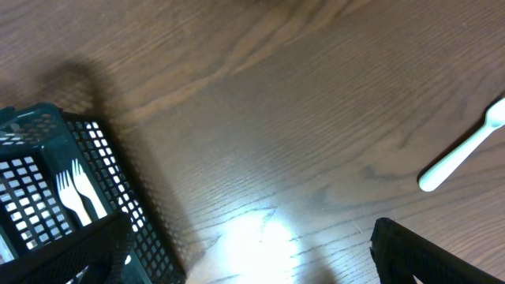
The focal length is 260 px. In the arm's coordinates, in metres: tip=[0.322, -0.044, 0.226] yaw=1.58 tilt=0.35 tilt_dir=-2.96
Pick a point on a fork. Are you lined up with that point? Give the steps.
Fork: at (69, 196)
Spot straight below the gripper: (262, 153)
Gap right in the image ≈ -0.262 m
Gap up in the image ≈ -0.061 m
Image right, in the arm's axes = (cos(yaw), sin(yaw)) = (cos(1.58), sin(1.58)) = (-0.009, 1.000)
Image up, in the arm's axes = (-sin(yaw), cos(yaw)) = (-1.000, -0.009)
Move = gap right × image right + gap up × image up = -0.262 × (-0.009, 1.000) + (-0.061) × (-1.000, -0.009) = (0.063, -0.261) m
Goal = tip + move = (0.322, -0.044) + (0.063, -0.261) = (0.385, -0.305) m
Distance to move = √(0.063² + (-0.261)²) = 0.268 m
Lined up (within 0.02 m)? 0.268 ≥ 0.02, so no
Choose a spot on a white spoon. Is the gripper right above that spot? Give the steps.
White spoon: at (437, 173)
Spot straight below the gripper: (262, 153)
Gap right in the image ≈ 0.216 m
Gap up in the image ≈ -0.022 m
Image right, in the arm's axes = (cos(yaw), sin(yaw)) = (cos(1.58), sin(1.58)) = (-0.009, 1.000)
Image up, in the arm's axes = (-sin(yaw), cos(yaw)) = (-1.000, -0.009)
Move = gap right × image right + gap up × image up = 0.216 × (-0.009, 1.000) + (-0.022) × (-1.000, -0.009) = (0.020, 0.216) m
Goal = tip + move = (0.322, -0.044) + (0.020, 0.216) = (0.342, 0.172) m
Distance to move = √(0.020² + 0.216²) = 0.217 m
Lined up (within 0.02 m)? 0.217 ≥ 0.02, so no
